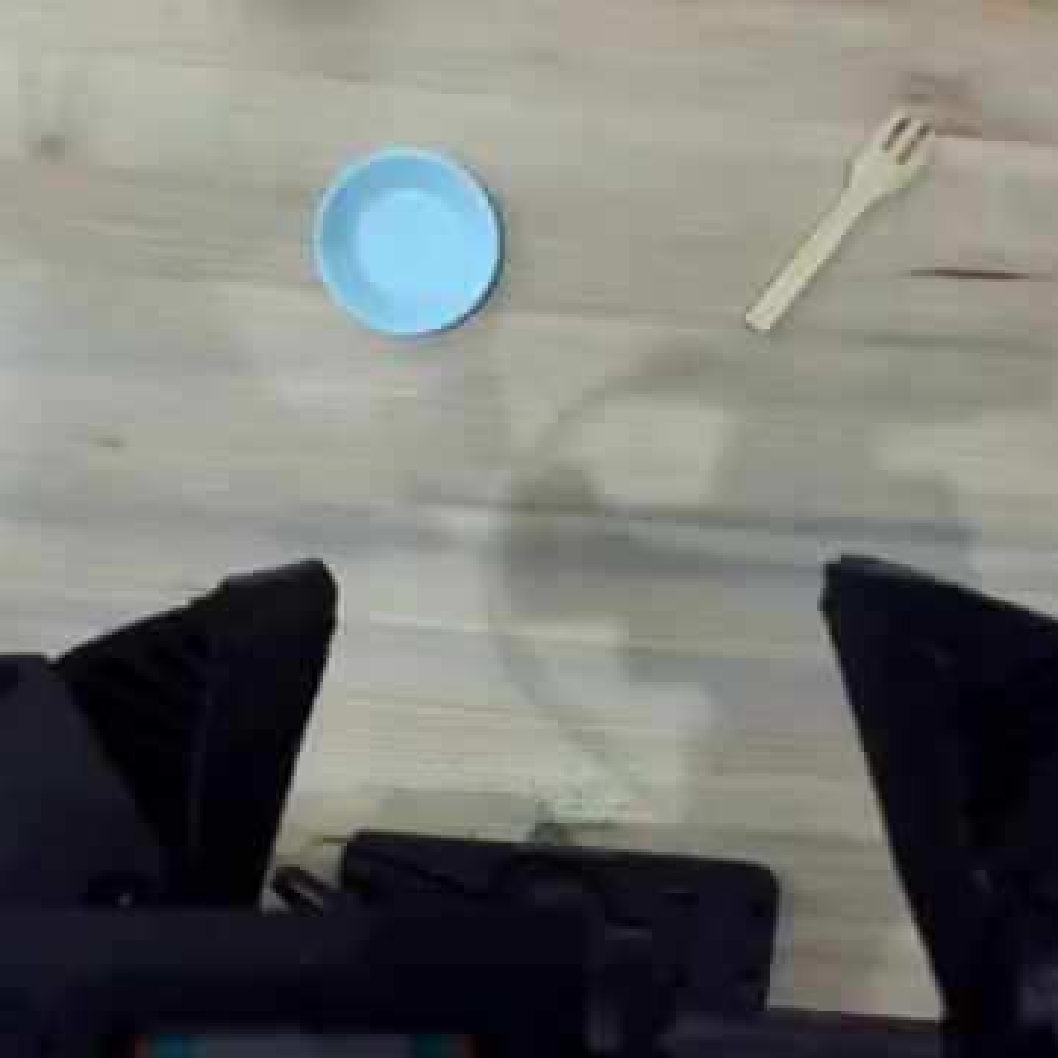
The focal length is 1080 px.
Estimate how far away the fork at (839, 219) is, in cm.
46.2
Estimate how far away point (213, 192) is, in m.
0.468
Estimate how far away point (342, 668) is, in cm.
49.0
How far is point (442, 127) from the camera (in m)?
0.465
